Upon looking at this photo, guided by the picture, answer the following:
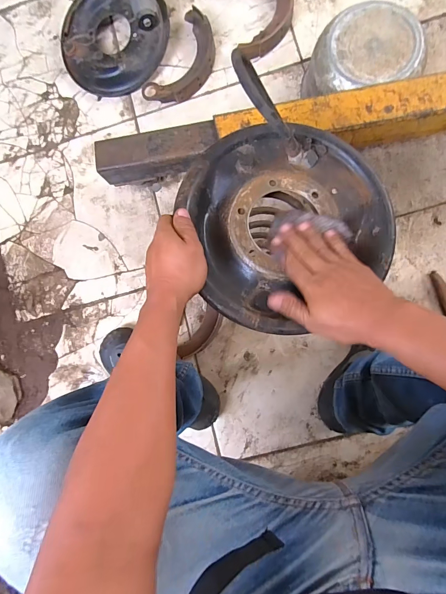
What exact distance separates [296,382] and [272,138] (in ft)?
1.561

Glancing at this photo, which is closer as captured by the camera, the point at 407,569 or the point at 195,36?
the point at 407,569

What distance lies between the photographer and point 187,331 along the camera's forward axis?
0.726 meters

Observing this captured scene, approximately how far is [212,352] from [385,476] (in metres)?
0.419

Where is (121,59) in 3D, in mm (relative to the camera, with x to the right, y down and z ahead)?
(-230, -540, 750)

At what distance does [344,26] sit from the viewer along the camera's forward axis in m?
0.601

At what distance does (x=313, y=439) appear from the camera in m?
0.674

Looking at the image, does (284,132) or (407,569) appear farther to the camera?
(284,132)

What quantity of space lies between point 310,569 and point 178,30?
101.6cm

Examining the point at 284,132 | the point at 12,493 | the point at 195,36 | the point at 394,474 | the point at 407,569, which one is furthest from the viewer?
the point at 195,36

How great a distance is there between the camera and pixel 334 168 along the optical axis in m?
0.432

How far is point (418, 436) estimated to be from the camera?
365 mm

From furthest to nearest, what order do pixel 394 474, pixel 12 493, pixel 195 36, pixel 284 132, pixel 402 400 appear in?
pixel 195 36 → pixel 402 400 → pixel 284 132 → pixel 394 474 → pixel 12 493

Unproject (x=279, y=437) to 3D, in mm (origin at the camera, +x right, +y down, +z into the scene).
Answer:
(117, 289, 686)

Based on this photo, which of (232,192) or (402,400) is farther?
(402,400)

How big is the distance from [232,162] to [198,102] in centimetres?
43.3

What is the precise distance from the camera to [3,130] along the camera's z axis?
0.820 m

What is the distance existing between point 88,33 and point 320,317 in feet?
2.840

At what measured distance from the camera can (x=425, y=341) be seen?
289mm

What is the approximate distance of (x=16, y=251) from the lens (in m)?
0.794

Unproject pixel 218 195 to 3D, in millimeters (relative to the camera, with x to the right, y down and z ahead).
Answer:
(-5, -133, 432)

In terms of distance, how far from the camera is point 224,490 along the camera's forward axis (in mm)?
334

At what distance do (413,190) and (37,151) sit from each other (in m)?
0.872
